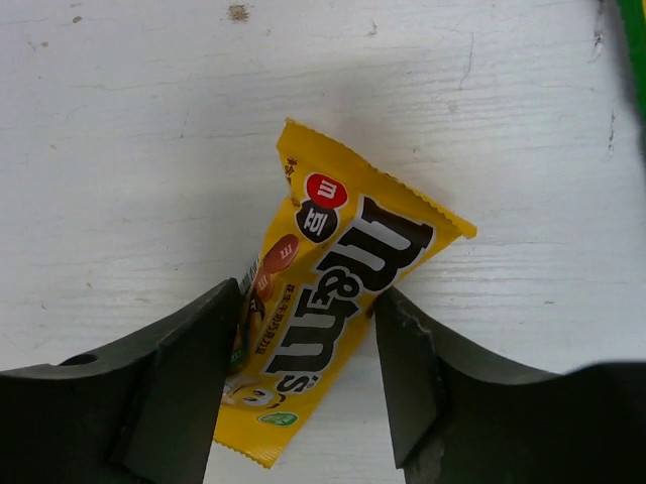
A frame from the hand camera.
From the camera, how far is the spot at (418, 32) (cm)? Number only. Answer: 12.2
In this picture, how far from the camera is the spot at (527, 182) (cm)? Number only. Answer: 13.2
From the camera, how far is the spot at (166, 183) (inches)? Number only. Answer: 5.6
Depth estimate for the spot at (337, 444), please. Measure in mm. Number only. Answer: 170
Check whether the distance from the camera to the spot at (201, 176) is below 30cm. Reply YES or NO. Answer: YES
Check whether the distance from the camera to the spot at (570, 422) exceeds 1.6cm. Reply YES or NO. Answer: YES
